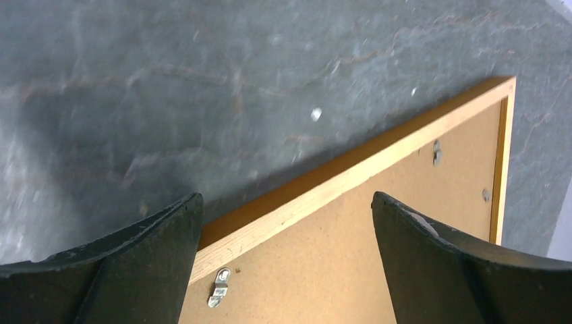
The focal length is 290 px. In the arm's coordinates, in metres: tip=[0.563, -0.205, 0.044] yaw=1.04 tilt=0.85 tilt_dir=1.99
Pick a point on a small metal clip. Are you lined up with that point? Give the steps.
Small metal clip: pixel (221, 281)
Spot straight below the gripper: (262, 186)
Gap right in the picture ≈ -0.029 m
Gap up in the picture ≈ -0.049 m
Picture right, in the arm's axes = (cos(yaw), sin(yaw)) = (cos(1.04), sin(1.04)) = (0.506, 0.862)
Picture up, in the arm's axes = (-sin(yaw), cos(yaw)) = (-0.862, 0.506)
Move = gap right × picture right + gap up × picture up = -0.029 × (0.506, 0.862) + (-0.049) × (-0.862, 0.506) = (0.028, -0.050) m
Target = tip + move = (0.563, -0.205) + (0.028, -0.050) = (0.591, -0.255) m
Distance to move = √(0.028² + (-0.050)²) = 0.057 m
Lined up (within 0.02 m)? 0.057 ≥ 0.02, so no
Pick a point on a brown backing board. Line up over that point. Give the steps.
Brown backing board: pixel (308, 278)
Spot straight below the gripper: (262, 186)
Gap right in the picture ≈ 0.033 m
Gap up in the picture ≈ -0.071 m
Picture right, in the arm's axes = (cos(yaw), sin(yaw)) = (cos(1.04), sin(1.04)) = (0.506, 0.862)
Picture up, in the arm's axes = (-sin(yaw), cos(yaw)) = (-0.862, 0.506)
Move = gap right × picture right + gap up × picture up = 0.033 × (0.506, 0.862) + (-0.071) × (-0.862, 0.506) = (0.078, -0.007) m
Target = tip + move = (0.563, -0.205) + (0.078, -0.007) = (0.641, -0.212) m
Distance to move = √(0.078² + (-0.007)²) = 0.078 m
Lined up before the move (within 0.02 m)? 0.078 ≥ 0.02, so no
